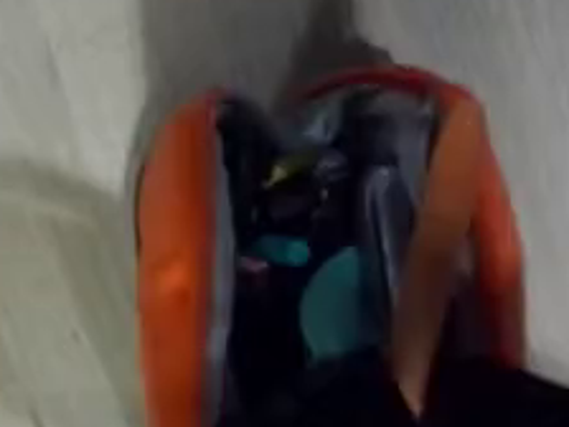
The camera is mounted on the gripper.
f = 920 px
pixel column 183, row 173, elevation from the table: 78 millimetres
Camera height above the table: 281 millimetres
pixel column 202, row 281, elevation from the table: 92 millimetres
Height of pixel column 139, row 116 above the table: 0 millimetres
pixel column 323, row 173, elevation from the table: 39 millimetres
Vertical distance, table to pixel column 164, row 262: 88 millimetres
